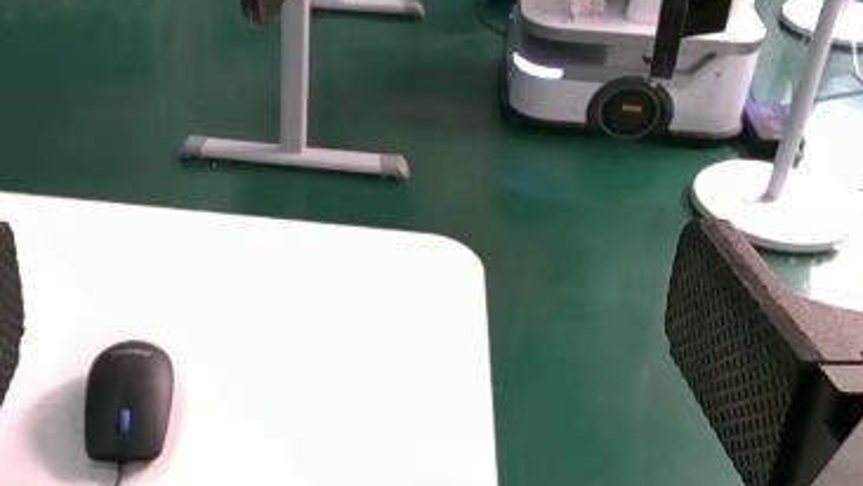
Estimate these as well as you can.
the black mouse width across:
5.9 centimeters
